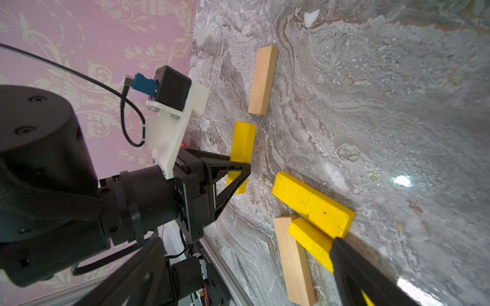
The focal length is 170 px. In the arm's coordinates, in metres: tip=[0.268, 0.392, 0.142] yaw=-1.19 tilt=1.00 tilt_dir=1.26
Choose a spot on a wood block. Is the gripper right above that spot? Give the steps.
Wood block: at (312, 238)
Spot straight below the gripper: (335, 214)
Error right in the image ~ -0.018 m
Error up in the image ~ -0.023 m
Image right, in the arm's axes = (cos(yaw), sin(yaw)) = (cos(-1.19), sin(-1.19)) = (0.372, -0.928)
Image up, in the arm's axes = (-sin(yaw), cos(yaw)) = (0.928, 0.372)
Move = error right * image right + error up * image up = -0.018 * (0.372, -0.928) + (-0.023) * (0.928, 0.372) = (-0.028, 0.008) m
Target = tip + move = (0.268, 0.392) + (-0.028, 0.008) = (0.240, 0.400) m
Length of the move = sqrt((-0.028)**2 + 0.008**2) = 0.029 m
Lined up (within 0.02 m)? 0.029 >= 0.02, so no
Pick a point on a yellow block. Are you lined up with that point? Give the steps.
Yellow block: at (324, 212)
Spot straight below the gripper: (335, 214)
Error right in the image ~ -0.010 m
Error up in the image ~ 0.001 m
Image right, in the arm's axes = (cos(yaw), sin(yaw)) = (cos(-1.19), sin(-1.19)) = (0.372, -0.928)
Image up, in the arm's axes = (-sin(yaw), cos(yaw)) = (0.928, 0.372)
Move = error right * image right + error up * image up = -0.010 * (0.372, -0.928) + 0.001 * (0.928, 0.372) = (-0.003, 0.010) m
Target = tip + move = (0.268, 0.392) + (-0.003, 0.010) = (0.265, 0.402) m
Length of the move = sqrt((-0.003)**2 + 0.010**2) = 0.010 m
Lined up (within 0.02 m)? 0.010 < 0.02, so yes
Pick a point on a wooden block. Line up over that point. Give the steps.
Wooden block: at (266, 61)
Spot straight below the gripper: (335, 214)
Error right in the image ~ -0.082 m
Error up in the image ~ 0.183 m
Image right, in the arm's axes = (cos(yaw), sin(yaw)) = (cos(-1.19), sin(-1.19)) = (0.372, -0.928)
Image up, in the arm's axes = (-sin(yaw), cos(yaw)) = (0.928, 0.372)
Move = error right * image right + error up * image up = -0.082 * (0.372, -0.928) + 0.183 * (0.928, 0.372) = (0.139, 0.144) m
Target = tip + move = (0.268, 0.392) + (0.139, 0.144) = (0.407, 0.536) m
Length of the move = sqrt(0.139**2 + 0.144**2) = 0.200 m
Lined up before the move (within 0.02 m)? 0.200 >= 0.02, so no
